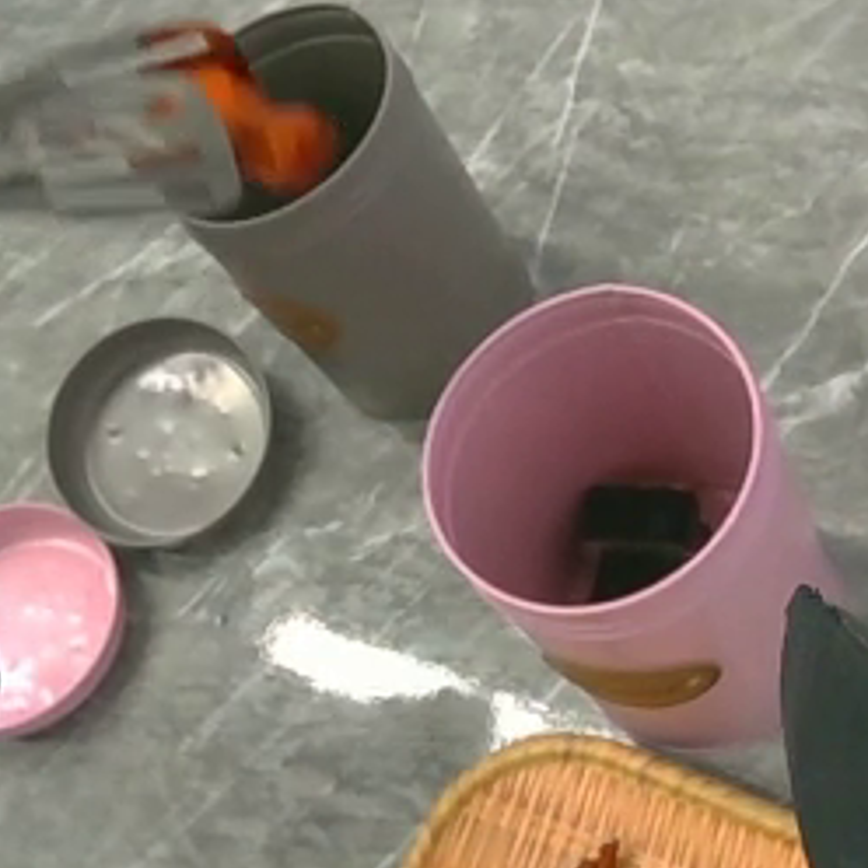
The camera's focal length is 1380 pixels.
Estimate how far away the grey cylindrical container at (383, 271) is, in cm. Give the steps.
Real size: about 10.0 cm
Edges: (249, 298), (440, 129)
Apparent size = sqrt((440 - 249)^2 + (298 - 129)^2) = 255 px
Distance from the camera = focal length * real size / apparent size = 1380 * 10.0 / 255 = 54.1 cm
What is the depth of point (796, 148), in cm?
60.9
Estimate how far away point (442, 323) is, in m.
0.574
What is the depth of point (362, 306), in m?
0.547
